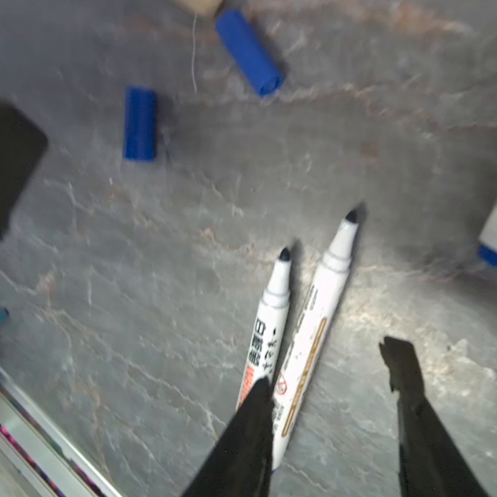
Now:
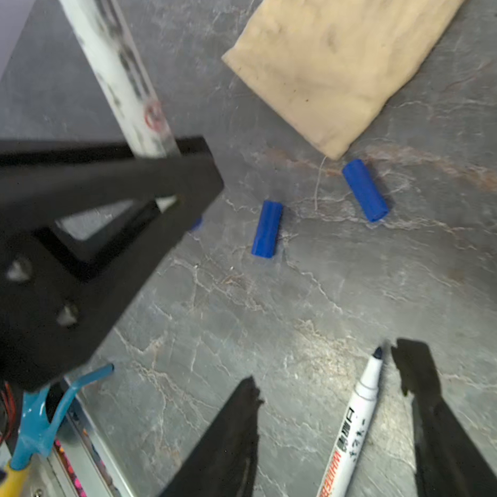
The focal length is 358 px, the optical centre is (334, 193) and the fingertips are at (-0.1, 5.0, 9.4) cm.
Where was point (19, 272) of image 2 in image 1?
out of view
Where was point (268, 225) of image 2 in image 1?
[139, 120]
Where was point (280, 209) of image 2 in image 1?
[152, 98]
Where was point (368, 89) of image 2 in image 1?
out of view
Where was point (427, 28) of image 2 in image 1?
out of view
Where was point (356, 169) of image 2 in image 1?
[236, 27]
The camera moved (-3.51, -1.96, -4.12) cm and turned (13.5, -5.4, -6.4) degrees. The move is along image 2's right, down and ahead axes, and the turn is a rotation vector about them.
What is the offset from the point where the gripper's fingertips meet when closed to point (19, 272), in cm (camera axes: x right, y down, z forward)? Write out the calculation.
Same point in image 1: out of view, so can't triangulate
Depth by eye: about 10.2 cm
Right of the camera: about -9.0 cm
Down from the camera: about 2.1 cm
Offset = (right, down, depth) - fingertips = (-9.0, 2.1, 10.2) - (-0.1, 5.0, 9.4) = (-8.9, -2.9, 0.8) cm
Is that point where the fingertips would close? no
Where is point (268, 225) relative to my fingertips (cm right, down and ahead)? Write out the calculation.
Same point in image 1: (139, 120)
Lens distortion: small
Corrected for the turn = (139, 120) rotated by (-13.5, 5.4, 6.4) degrees = (189, 189)
Shift in x = 189 - 268 = -79 px
Pixels from centre = 189 - 334 = -145 px
Depth = (focal length * move right - pixels from centre * move ahead) / shift = (358 * (-3.51) - (-145) * (-4.12)) / (-79) = (-1256.58 - 597.4) / (-79) = -1853.98 / (-79) = 23.5 cm
Right of the camera: about -4.3 cm
Down from the camera: about 1.9 cm
Offset = (right, down, depth) - fingertips = (-4.3, 1.9, 23.5) - (-0.1, 5.0, 9.4) = (-4.2, -3.1, 14.1) cm
Is that point where the fingertips would close? no
